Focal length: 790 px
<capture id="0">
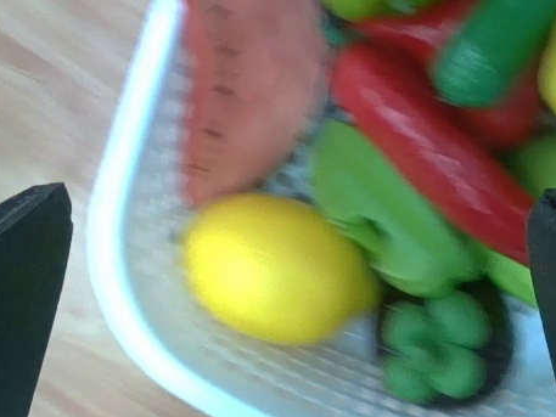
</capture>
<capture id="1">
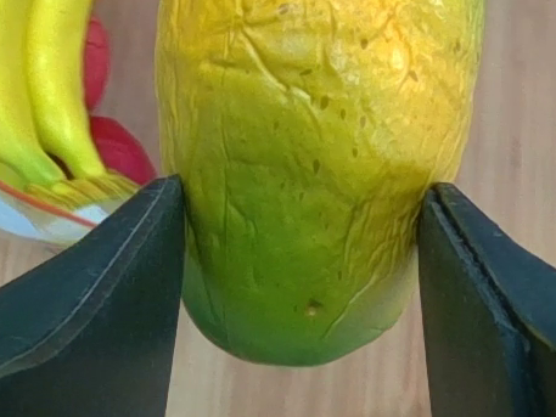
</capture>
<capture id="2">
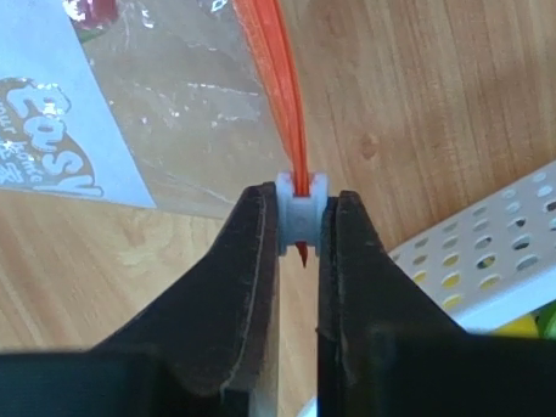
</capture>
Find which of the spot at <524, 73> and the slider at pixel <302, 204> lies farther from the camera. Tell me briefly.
Looks like the spot at <524, 73>.
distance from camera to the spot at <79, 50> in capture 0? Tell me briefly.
It's 41.0 cm away.
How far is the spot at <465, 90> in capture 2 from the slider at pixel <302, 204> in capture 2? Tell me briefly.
Roughly 14.1 cm in a straight line.
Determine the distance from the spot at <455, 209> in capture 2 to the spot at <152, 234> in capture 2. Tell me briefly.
10.9 cm or so.
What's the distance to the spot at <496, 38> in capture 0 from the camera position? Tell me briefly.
I'd say 26.9 cm.
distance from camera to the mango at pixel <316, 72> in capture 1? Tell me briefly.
Looks like 12.8 cm.
